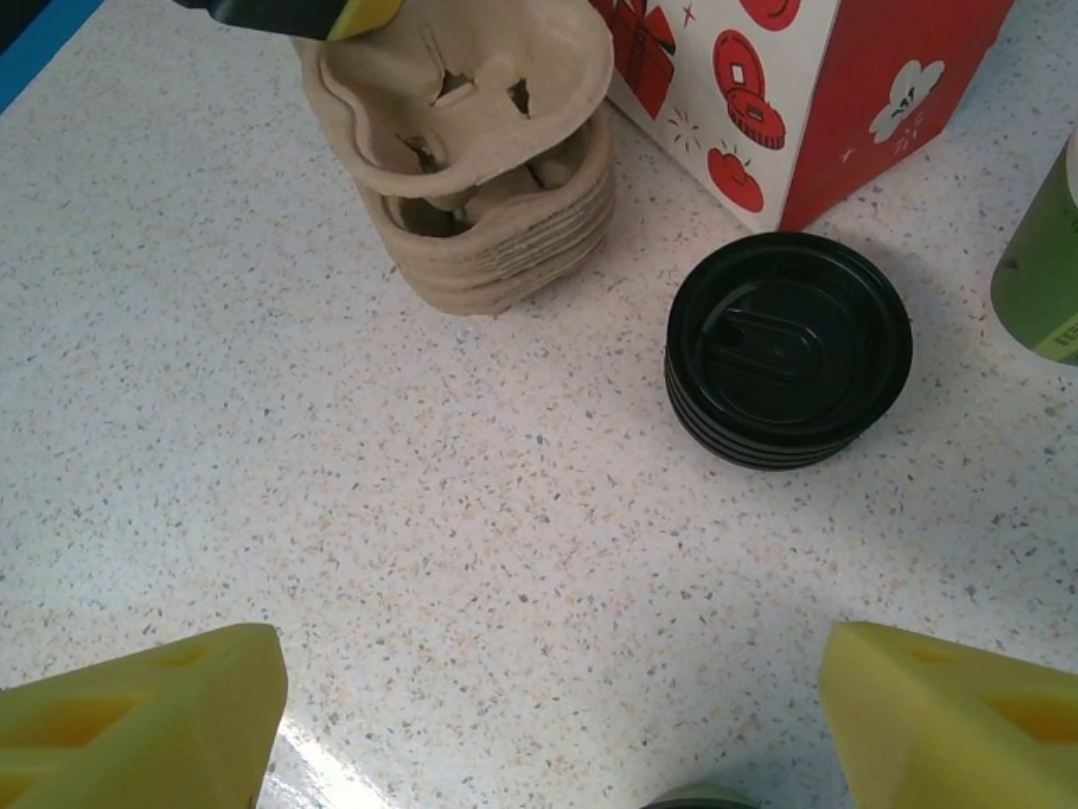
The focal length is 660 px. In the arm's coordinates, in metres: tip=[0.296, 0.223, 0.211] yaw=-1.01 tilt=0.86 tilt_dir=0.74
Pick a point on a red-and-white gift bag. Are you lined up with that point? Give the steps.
Red-and-white gift bag: pixel (784, 101)
Where the gripper would land if lowered straight down: (647, 669)
Offset right in the image ≈ 0.070 m
Offset up in the image ≈ 0.194 m
Image right, in the arm's axes = (cos(yaw), sin(yaw)) = (cos(-1.01), sin(-1.01)) = (0.532, -0.847)
Image up, in the arm's axes = (-sin(yaw), cos(yaw)) = (0.847, 0.532)
Move = offset right · image right + offset up · image up = 0.070 · (0.532, -0.847) + 0.194 · (0.847, 0.532) = (0.202, 0.044) m
New position = tip + move = (0.296, 0.223) + (0.202, 0.044) = (0.498, 0.267) m
Length of the move = √(0.202² + 0.044²) = 0.207 m
Lined up (within 0.02 m)? 0.207 ≥ 0.02, so no
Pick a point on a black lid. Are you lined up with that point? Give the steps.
Black lid: pixel (787, 332)
Where the gripper would land if lowered straight down: (647, 669)
Offset right in the image ≈ 0.068 m
Offset up in the image ≈ 0.126 m
Image right, in the arm's axes = (cos(yaw), sin(yaw)) = (cos(-1.01), sin(-1.01)) = (0.532, -0.847)
Image up, in the arm's axes = (-sin(yaw), cos(yaw)) = (0.847, 0.532)
Move = offset right · image right + offset up · image up = 0.068 · (0.532, -0.847) + 0.126 · (0.847, 0.532) = (0.143, 0.009) m
New position = tip + move = (0.296, 0.223) + (0.143, 0.009) = (0.439, 0.232) m
Length of the move = √(0.143² + 0.009²) = 0.143 m
Lined up (within 0.02 m)? 0.143 ≥ 0.02, so no
